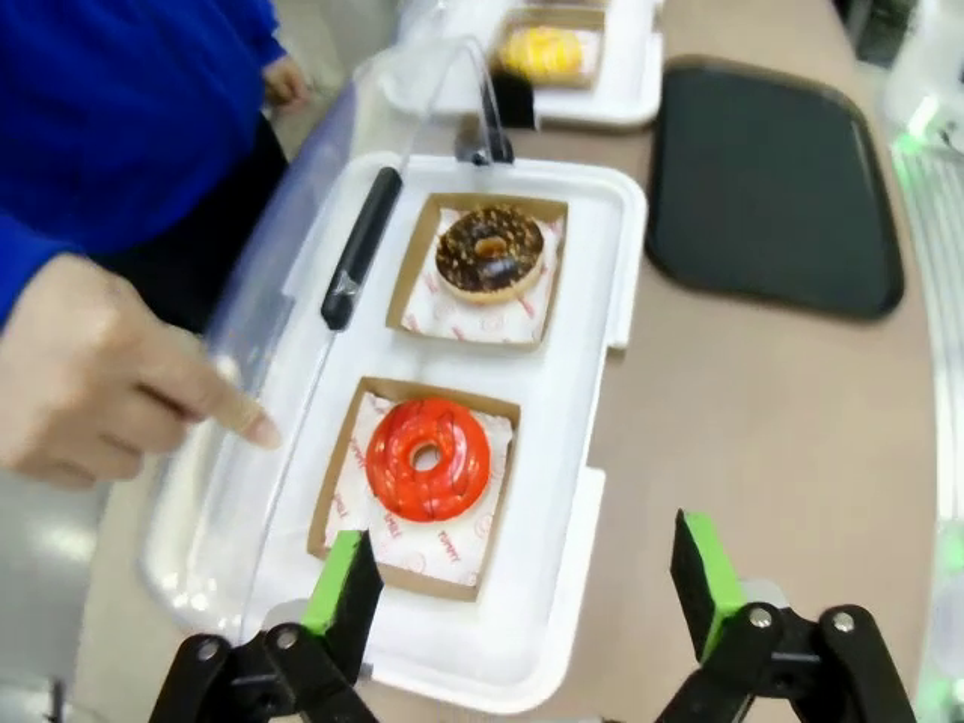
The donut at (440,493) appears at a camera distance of 37 cm.
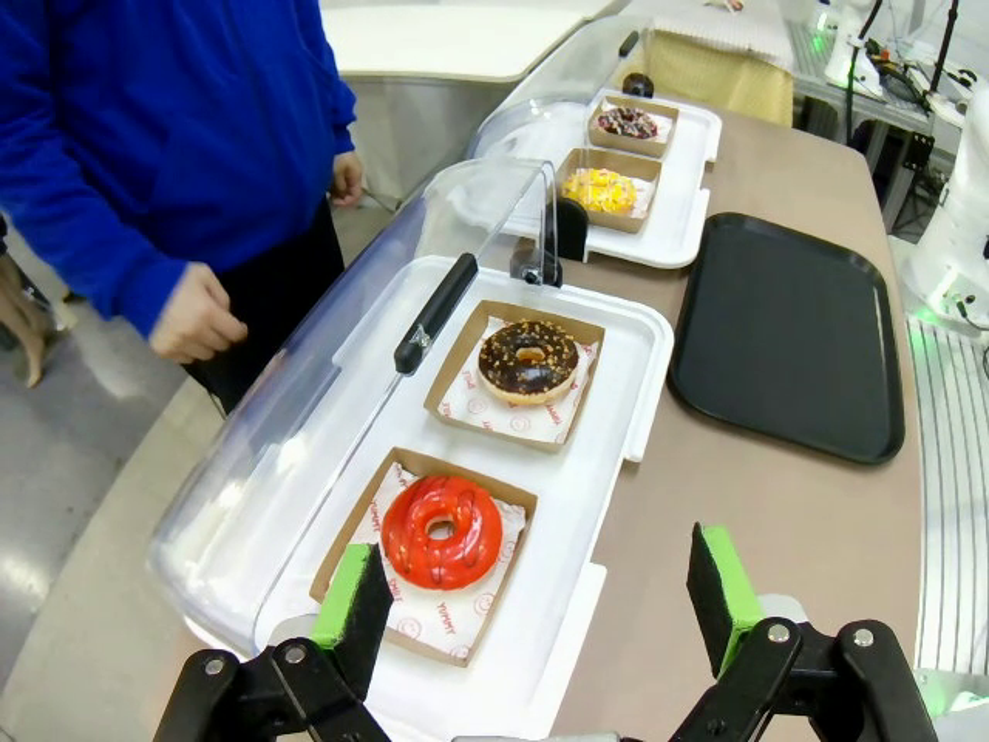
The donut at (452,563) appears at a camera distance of 39 cm.
